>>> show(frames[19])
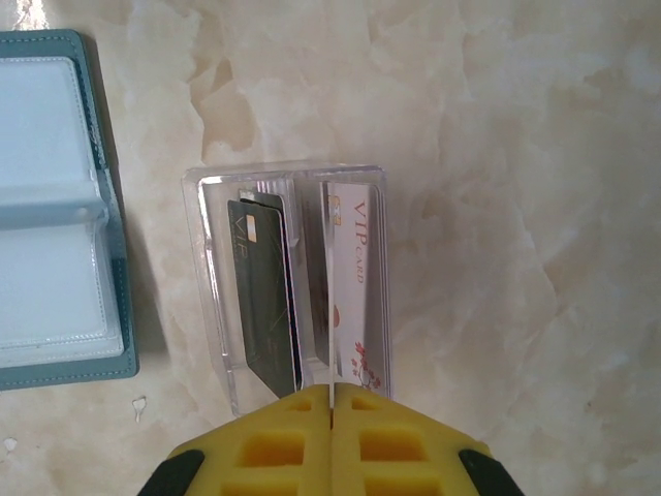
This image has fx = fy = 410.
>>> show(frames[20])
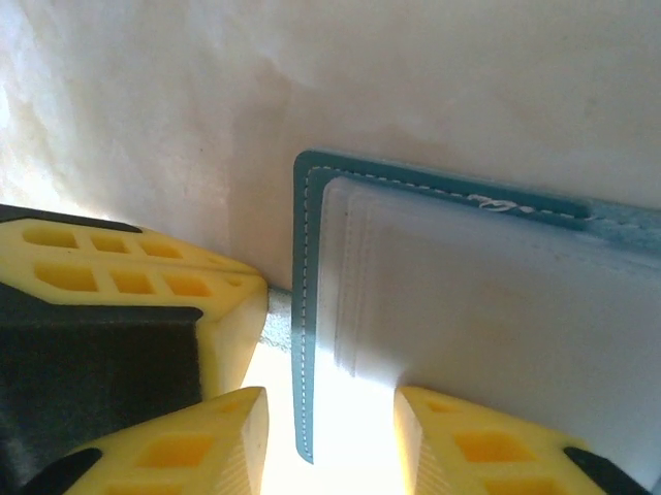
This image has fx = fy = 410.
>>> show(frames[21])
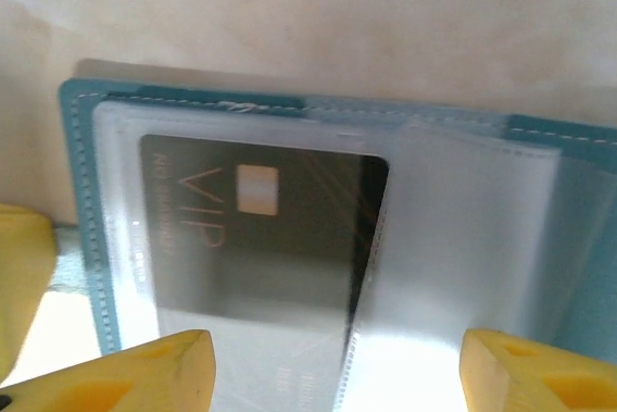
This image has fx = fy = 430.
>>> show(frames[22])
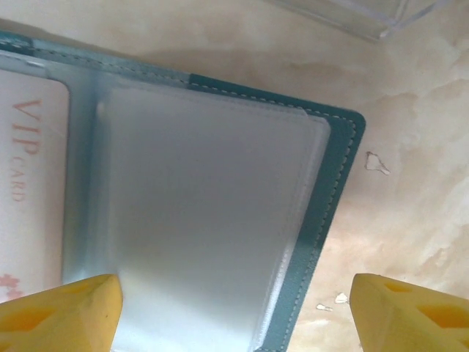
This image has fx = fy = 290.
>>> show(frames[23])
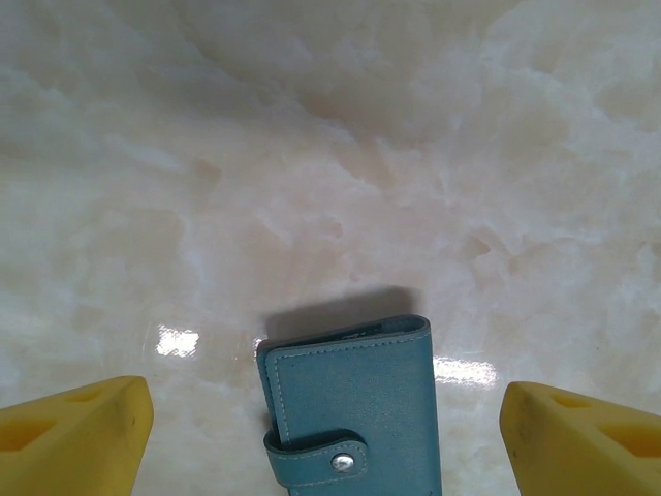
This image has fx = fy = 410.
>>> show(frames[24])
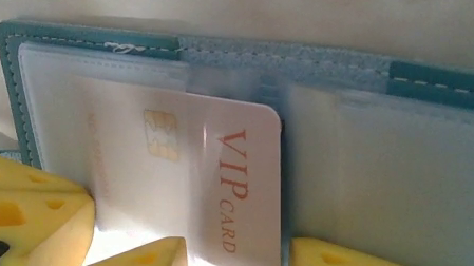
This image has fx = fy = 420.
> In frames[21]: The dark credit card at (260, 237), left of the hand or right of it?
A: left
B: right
A: left
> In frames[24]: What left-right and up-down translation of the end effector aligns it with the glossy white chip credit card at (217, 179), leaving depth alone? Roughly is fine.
Left by 0 centimetres and up by 2 centimetres
